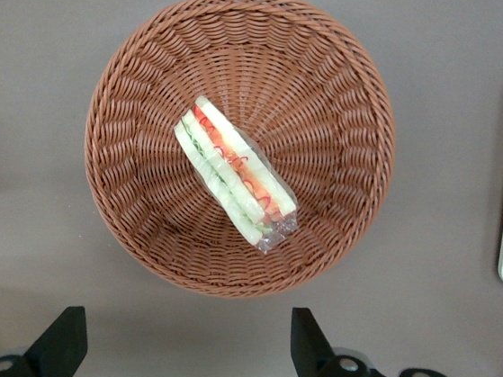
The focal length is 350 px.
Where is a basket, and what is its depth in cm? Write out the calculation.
Location: (134, 88)
Edge pixels: (85, 143), (393, 143)
Span in pixels = 393 - 85 = 308 px
Real span ≈ 28.7 cm
Depth = focal length × real span / span in pixels = 350 × 28.7 / 308 = 32.6 cm
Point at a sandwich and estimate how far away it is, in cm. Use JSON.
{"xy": [236, 171], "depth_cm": 29.1}
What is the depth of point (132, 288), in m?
0.43
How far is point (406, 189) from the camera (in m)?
0.39
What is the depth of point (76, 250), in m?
0.42
